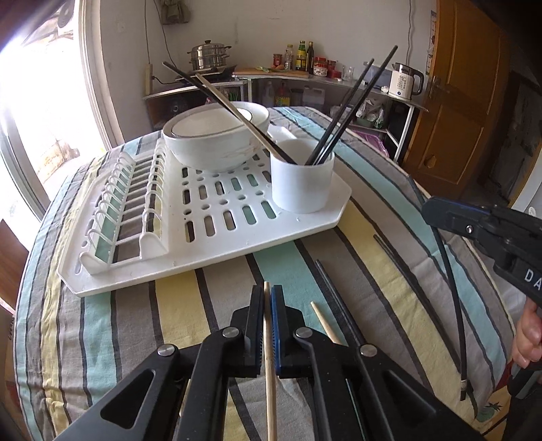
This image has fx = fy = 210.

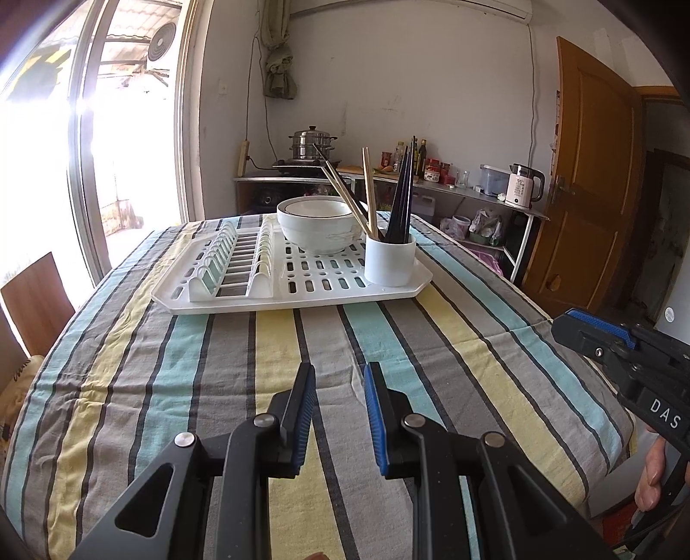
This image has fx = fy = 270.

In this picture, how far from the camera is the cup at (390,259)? 32.7 cm
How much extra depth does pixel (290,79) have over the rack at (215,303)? 107.6 cm
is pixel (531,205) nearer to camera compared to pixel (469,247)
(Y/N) Y
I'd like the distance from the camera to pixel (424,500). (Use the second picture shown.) 4.7 cm
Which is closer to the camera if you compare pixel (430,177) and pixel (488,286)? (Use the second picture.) pixel (488,286)
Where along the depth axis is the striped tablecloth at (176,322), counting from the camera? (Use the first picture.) 16.0 cm
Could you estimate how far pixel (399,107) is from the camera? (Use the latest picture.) 136.6 cm
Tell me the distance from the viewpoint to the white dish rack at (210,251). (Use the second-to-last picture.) 19.6 cm
